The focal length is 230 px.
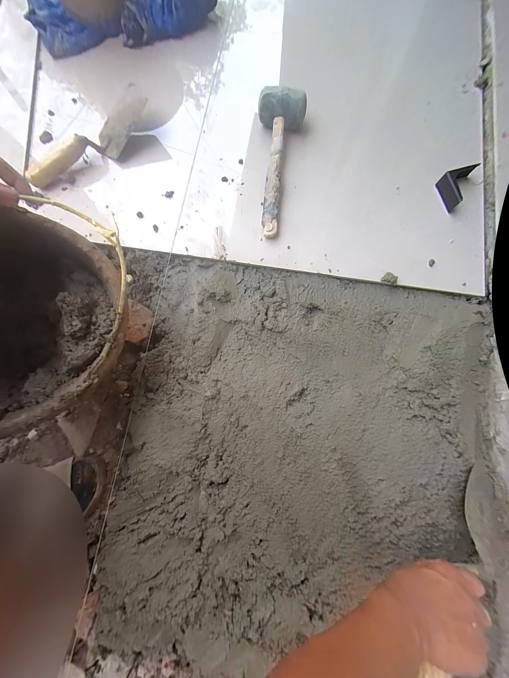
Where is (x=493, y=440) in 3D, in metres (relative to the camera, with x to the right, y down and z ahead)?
(0.394, 0.167, 0.382)

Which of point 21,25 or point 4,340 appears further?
point 21,25

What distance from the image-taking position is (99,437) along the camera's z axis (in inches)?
17.01

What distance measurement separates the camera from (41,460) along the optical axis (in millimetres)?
445

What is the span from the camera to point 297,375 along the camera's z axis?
413 millimetres

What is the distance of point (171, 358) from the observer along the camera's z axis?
1.379 ft

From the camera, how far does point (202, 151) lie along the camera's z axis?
1.678ft

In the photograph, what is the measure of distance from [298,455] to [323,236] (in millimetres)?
404

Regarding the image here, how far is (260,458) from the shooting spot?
15.27 inches

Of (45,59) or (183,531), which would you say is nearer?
(183,531)

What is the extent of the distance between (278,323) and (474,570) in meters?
0.41

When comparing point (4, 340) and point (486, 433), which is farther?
point (486, 433)

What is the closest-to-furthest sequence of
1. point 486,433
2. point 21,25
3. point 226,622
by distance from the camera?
point 226,622 < point 486,433 < point 21,25

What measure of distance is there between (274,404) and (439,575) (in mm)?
273

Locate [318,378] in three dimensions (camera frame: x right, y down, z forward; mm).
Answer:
(113, 70, 413)

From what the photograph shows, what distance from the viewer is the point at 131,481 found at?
382 mm

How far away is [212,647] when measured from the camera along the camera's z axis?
34.2cm

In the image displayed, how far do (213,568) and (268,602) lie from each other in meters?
0.10

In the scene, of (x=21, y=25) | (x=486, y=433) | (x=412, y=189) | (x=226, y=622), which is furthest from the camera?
(x=21, y=25)

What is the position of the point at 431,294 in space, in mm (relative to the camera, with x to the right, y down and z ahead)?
(333, -83, 438)

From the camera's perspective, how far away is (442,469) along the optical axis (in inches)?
14.85

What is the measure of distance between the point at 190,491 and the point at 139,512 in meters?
0.09

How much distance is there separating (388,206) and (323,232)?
5.80 inches
